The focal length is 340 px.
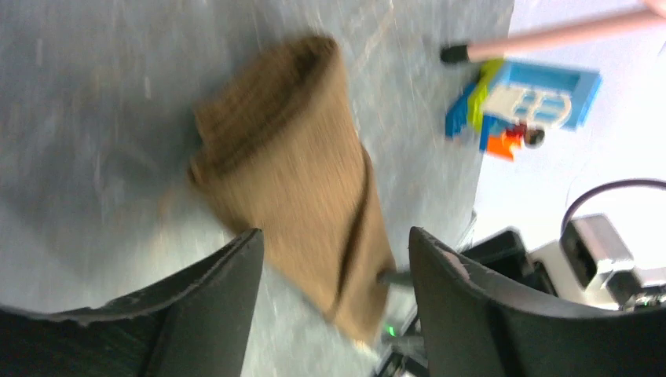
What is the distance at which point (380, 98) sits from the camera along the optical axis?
24.3 cm

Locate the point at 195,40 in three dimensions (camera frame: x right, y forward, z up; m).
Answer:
(-0.053, 0.125, 0.055)

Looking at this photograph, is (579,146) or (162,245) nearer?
(162,245)

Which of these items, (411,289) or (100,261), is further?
(411,289)

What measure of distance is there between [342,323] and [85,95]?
8.73 inches

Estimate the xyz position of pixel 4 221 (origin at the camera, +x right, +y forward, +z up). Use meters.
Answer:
(-0.098, 0.098, -0.009)

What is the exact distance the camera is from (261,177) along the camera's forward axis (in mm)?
139

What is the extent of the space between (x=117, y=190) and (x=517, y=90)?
373 mm

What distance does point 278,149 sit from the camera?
13.7cm

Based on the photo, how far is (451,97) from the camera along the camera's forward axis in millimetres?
357

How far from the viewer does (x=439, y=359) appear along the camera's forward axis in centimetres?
10.1

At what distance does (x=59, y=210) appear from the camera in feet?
0.355

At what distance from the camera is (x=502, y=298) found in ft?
0.231

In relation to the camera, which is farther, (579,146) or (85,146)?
(579,146)

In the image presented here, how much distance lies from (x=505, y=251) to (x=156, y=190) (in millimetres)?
256

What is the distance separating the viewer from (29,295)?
0.359 feet

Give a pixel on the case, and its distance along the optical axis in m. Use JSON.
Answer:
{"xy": [291, 181], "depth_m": 0.157}

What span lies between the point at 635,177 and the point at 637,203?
4.4 cm
